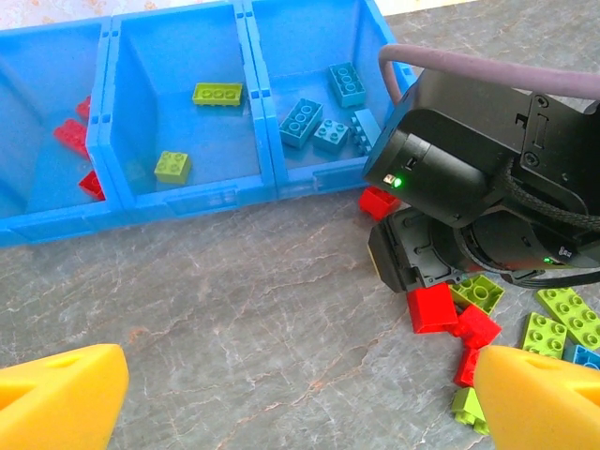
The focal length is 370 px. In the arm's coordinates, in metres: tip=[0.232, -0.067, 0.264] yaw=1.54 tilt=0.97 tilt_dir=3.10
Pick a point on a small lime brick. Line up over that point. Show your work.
Small lime brick: at (173, 166)
Going straight down, the gripper lands at: (302, 414)
Offset right in the image: about -0.146 m
Offset up in the image: about 0.257 m
Image right, in the arm's axes = (cos(yaw), sin(yaw)) = (cos(1.54), sin(1.54)) = (0.031, 1.000)
Image up, in the arm's axes = (-sin(yaw), cos(yaw)) = (-1.000, 0.031)
Move = offset right * image right + offset up * image up = -0.146 * (0.031, 1.000) + 0.257 * (-1.000, 0.031) = (-0.262, -0.138) m
Goal = tip + move = (0.232, -0.067) + (-0.262, -0.138) = (-0.030, -0.205) m
Length of the move = sqrt((-0.262)^2 + (-0.138)^2) = 0.296 m
Lined up before the move (within 0.02 m)? 0.296 >= 0.02, so no
